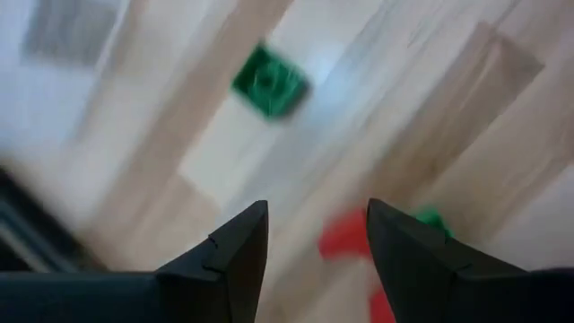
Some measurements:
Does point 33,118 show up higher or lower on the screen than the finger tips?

Higher.

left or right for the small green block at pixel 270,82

Left.

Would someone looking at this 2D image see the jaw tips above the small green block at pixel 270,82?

No.

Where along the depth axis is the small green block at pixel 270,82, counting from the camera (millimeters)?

157 millimetres.

